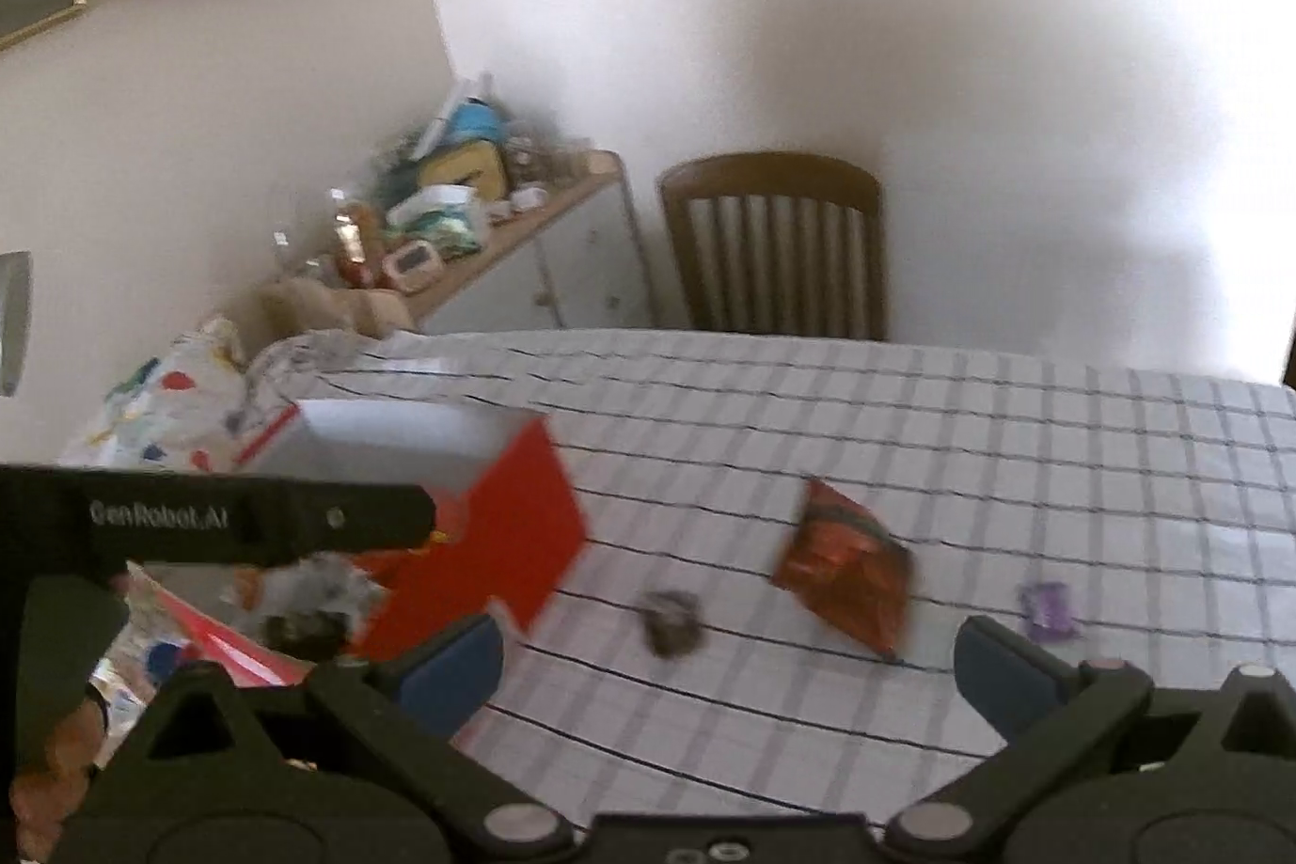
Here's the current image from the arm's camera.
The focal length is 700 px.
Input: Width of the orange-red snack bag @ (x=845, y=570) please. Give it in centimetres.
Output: 7 cm
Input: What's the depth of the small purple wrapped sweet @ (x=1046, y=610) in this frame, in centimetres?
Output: 35 cm
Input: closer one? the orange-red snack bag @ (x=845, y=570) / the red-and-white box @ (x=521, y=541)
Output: The orange-red snack bag
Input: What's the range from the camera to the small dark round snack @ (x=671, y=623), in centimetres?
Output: 37 cm
